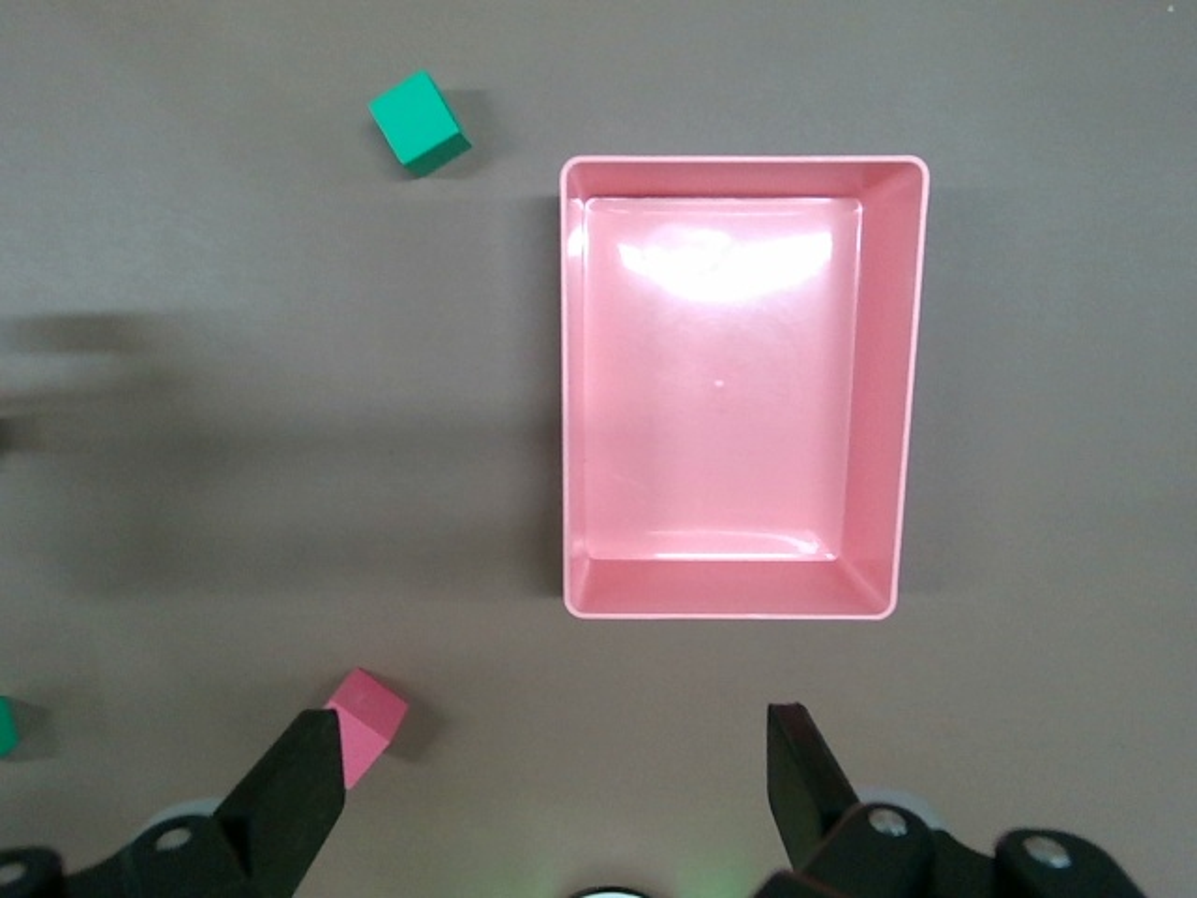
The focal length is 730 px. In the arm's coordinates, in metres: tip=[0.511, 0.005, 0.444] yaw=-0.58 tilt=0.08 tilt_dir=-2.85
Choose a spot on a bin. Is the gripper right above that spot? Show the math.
Bin: pixel (906, 373)
Spot straight below the gripper: (611, 429)
Gap right in the image ≈ 0.206 m
Gap up in the image ≈ 0.052 m
Image right, in the arm's axes = (cos(yaw), sin(yaw)) = (cos(-0.58), sin(-0.58)) = (0.836, -0.548)
Image up, in the arm's axes = (-sin(yaw), cos(yaw)) = (0.548, 0.836)
Move = gap right × image right + gap up × image up = 0.206 × (0.836, -0.548) + 0.052 × (0.548, 0.836) = (0.201, -0.069) m
New position = tip + move = (0.511, 0.005) + (0.201, -0.069) = (0.712, -0.064) m
Length of the move = √(0.201² + (-0.069)²) = 0.213 m
Lined up (within 0.02 m)? 0.213 ≥ 0.02, so no
